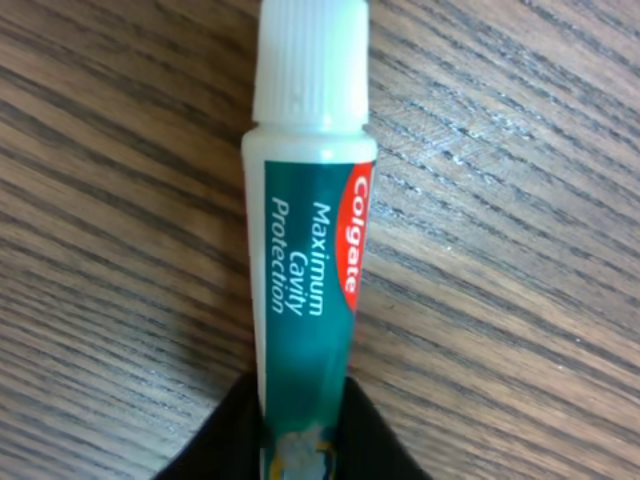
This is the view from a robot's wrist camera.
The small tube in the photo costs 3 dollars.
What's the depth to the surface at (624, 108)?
8.7 cm
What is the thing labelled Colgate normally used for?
It holds toothpaste, which is used for brushing teeth.
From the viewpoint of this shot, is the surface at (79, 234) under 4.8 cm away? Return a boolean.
false
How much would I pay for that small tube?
You would pay 3 dollars for it.
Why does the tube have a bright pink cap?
The cap isn't pink; it's white.
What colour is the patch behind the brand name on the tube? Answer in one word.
Red
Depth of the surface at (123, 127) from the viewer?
8.1 cm
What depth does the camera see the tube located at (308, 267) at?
6.6 cm
